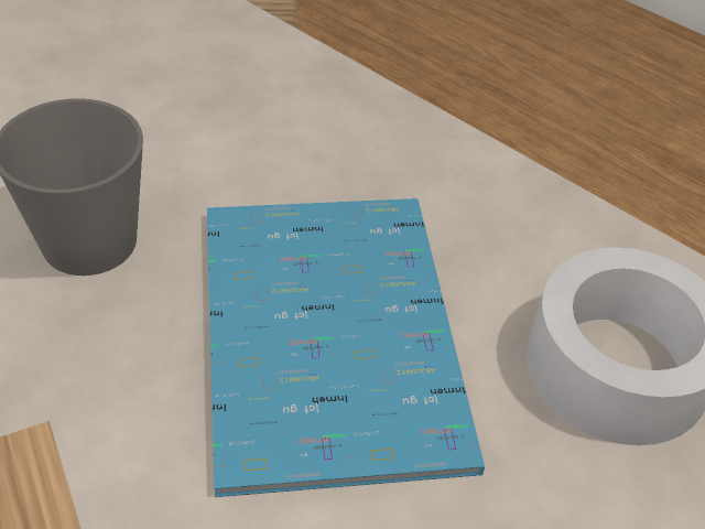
The camera sees the book seen at <332, 351> at a depth of 56 centimeters.
The range from the camera to the point at <491, 49> is 241 centimeters.
The straight-line distance between the book seen at <332, 351> and the cup seen at <73, 160> is 21 centimeters.
Along the camera's viewing axis, the cup seen at <73, 160> is 61 centimeters out.
For the point at <381, 300> versus the point at <671, 29>, the deeper object is the point at <671, 29>.
Looking at the point at <94, 170> and the point at <447, 466>, the one further back is the point at <94, 170>.
The camera sees the point at <581, 202> at a depth of 67 centimeters.
